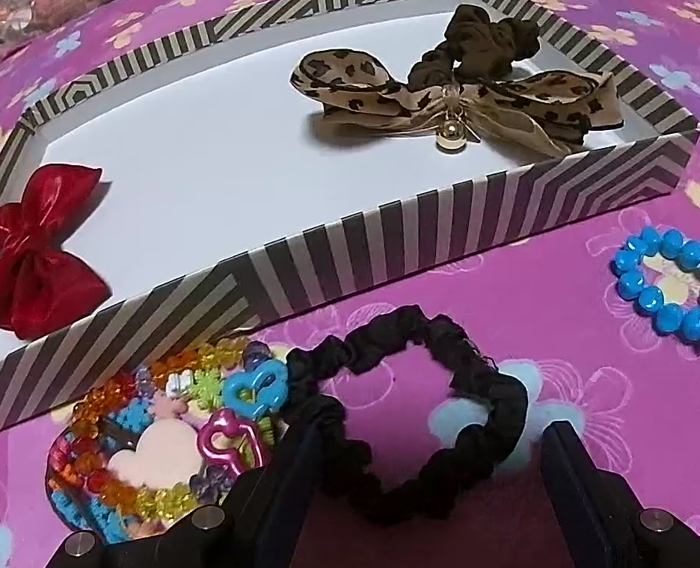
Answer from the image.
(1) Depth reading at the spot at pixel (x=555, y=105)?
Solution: The spot at pixel (x=555, y=105) sits about 16.4 cm away.
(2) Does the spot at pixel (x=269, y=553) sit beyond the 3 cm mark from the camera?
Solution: Yes
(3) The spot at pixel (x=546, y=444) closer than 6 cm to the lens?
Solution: No
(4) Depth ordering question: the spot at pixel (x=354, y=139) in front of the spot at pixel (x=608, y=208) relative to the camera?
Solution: No
